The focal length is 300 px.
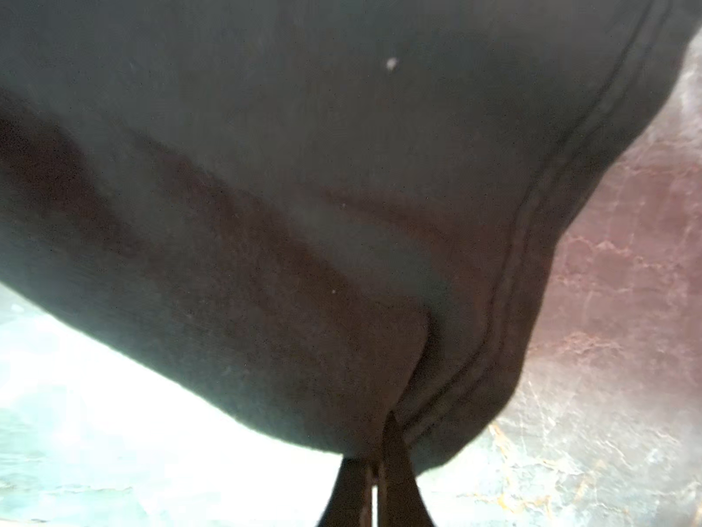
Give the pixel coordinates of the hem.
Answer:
[514,319]

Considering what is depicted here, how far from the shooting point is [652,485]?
0.451 ft

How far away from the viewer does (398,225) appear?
112 mm

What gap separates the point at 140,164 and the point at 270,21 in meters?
0.064

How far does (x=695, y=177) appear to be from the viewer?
0.381 ft

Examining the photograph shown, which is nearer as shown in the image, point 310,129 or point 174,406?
point 310,129

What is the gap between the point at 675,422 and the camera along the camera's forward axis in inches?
5.23

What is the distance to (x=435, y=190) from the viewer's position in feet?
0.369

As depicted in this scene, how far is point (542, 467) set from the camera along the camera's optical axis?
13.6 cm

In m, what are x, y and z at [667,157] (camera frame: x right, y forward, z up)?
(0.133, 0.115, 0.042)

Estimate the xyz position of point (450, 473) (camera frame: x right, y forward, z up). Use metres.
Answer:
(0.046, 0.136, -0.090)

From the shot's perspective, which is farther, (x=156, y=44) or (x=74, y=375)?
(x=74, y=375)

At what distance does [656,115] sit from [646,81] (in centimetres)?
1.5

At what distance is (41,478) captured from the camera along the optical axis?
5.34 inches

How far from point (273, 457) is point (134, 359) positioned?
68 mm

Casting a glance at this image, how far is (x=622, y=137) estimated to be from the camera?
11.1 cm

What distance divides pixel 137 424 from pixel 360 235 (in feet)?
0.393
